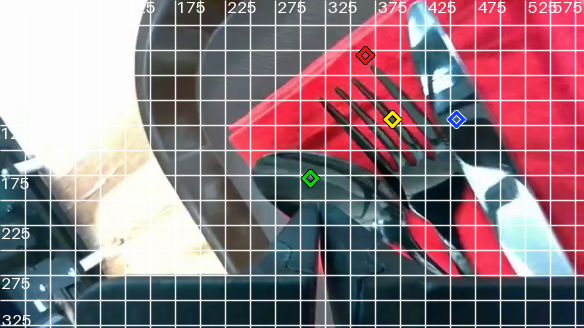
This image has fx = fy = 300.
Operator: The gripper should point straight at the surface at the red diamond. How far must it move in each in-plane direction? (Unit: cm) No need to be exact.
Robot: right by 1; up by 6
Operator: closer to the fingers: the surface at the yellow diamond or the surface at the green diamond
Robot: surface at the green diamond
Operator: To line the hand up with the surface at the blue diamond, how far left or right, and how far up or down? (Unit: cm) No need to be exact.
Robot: right by 4; up by 4
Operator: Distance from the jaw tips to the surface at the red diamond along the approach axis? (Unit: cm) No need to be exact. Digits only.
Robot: 1
